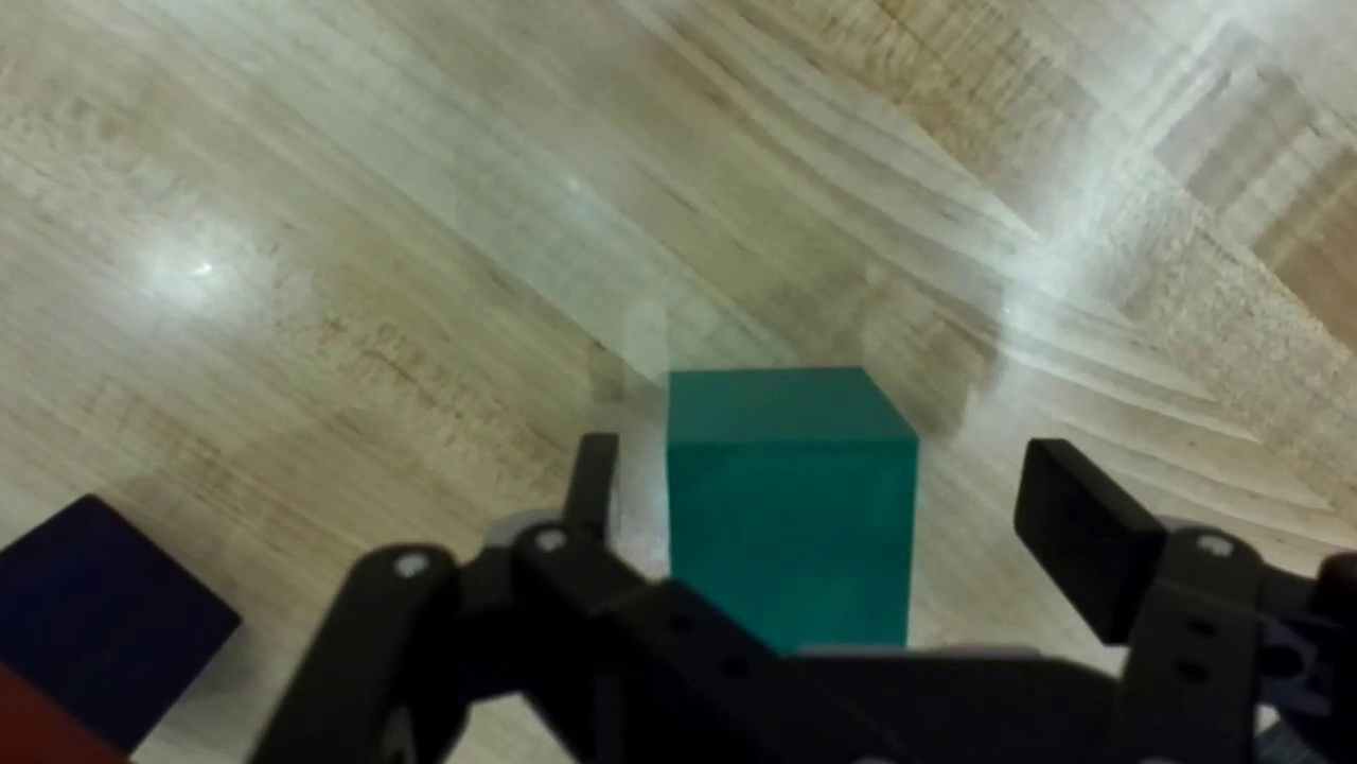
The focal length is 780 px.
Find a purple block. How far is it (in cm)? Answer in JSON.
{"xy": [115, 624], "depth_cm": 17.4}
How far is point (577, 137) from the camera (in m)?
0.160
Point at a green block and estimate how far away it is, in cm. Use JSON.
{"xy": [793, 444], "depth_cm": 13.3}
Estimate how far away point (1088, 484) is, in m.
0.136
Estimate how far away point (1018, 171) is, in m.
0.161
